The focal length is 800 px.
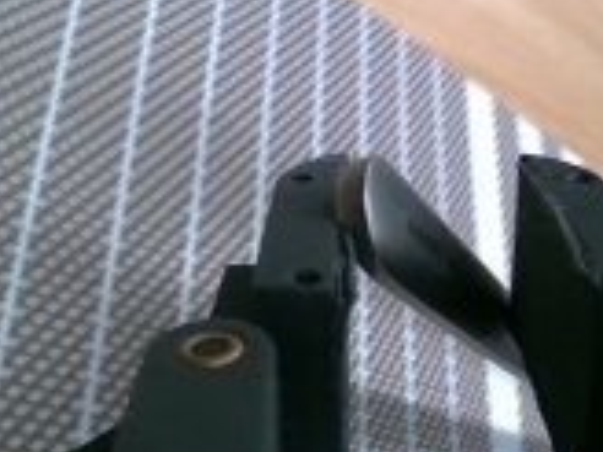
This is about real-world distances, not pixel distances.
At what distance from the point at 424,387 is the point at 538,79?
0.117 metres

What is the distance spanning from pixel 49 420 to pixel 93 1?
0.211 feet

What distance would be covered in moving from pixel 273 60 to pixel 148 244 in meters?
0.049

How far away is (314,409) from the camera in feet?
0.264

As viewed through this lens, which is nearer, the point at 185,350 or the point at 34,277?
the point at 185,350

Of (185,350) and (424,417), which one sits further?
(424,417)

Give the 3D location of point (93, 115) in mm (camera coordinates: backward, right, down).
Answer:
(-121, -31, -17)

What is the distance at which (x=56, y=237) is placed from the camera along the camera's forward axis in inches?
4.38

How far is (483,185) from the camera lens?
19.1 centimetres

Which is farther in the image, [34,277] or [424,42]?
[424,42]

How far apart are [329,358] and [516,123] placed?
0.150 meters

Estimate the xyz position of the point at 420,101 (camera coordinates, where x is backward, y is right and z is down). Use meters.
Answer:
(-0.183, 0.028, -0.029)

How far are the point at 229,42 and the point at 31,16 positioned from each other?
0.038 metres

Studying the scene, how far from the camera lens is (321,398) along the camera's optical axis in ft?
0.263

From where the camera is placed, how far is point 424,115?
0.597 feet

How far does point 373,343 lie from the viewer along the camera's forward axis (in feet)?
0.484

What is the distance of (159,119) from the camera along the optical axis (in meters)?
0.129

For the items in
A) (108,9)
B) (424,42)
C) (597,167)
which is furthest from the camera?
(597,167)

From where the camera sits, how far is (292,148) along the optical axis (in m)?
0.148

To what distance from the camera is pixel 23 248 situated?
108mm

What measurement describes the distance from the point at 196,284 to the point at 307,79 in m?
0.053

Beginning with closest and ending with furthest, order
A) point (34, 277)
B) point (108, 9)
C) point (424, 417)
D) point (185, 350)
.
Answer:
point (185, 350) < point (34, 277) < point (108, 9) < point (424, 417)

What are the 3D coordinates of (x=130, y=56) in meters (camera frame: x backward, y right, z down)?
(-0.129, -0.027, -0.027)
